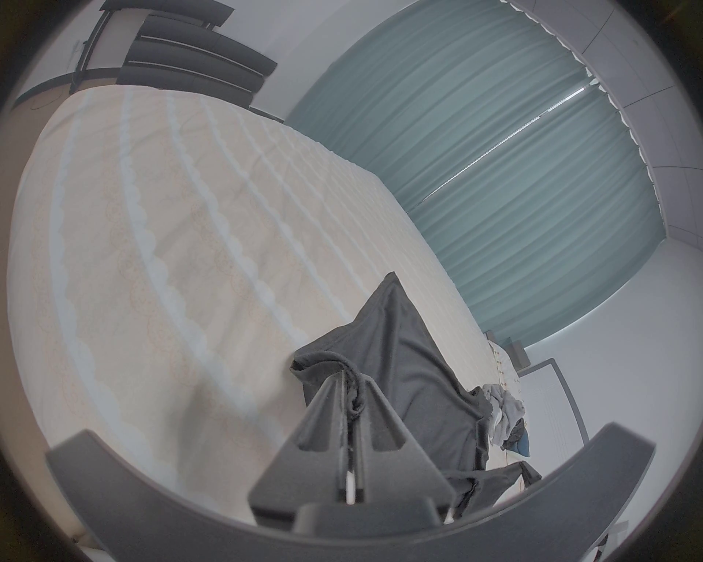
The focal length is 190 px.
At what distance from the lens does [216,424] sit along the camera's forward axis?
88mm

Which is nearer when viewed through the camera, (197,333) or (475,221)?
(197,333)

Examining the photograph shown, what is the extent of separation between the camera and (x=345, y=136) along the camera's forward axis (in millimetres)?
1444

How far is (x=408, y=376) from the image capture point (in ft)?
0.85

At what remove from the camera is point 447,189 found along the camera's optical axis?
1.27 meters

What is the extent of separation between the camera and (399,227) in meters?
0.77

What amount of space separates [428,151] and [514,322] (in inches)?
64.62

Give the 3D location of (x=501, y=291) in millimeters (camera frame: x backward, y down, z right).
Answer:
(-1336, 83, 1261)

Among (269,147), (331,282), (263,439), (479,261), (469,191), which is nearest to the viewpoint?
(263,439)

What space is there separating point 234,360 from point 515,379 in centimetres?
148.1

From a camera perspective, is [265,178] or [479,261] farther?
[479,261]

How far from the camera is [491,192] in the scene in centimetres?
113.5

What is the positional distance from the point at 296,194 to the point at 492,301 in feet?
5.70

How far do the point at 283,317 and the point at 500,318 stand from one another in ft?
6.26

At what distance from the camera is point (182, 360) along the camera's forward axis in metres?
0.09

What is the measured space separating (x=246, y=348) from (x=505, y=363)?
1.52 meters

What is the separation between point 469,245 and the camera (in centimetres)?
134.0

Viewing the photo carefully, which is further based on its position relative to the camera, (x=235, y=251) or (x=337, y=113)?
(x=337, y=113)

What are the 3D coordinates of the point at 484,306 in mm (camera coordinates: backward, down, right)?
(-1440, 223, 1165)

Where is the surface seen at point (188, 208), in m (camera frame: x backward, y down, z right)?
(-0.143, -0.071, -0.158)

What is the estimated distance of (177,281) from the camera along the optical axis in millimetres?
113

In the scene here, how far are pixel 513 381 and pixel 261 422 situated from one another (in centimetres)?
139.0

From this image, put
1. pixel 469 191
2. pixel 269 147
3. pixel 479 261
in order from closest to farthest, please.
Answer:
pixel 269 147, pixel 469 191, pixel 479 261
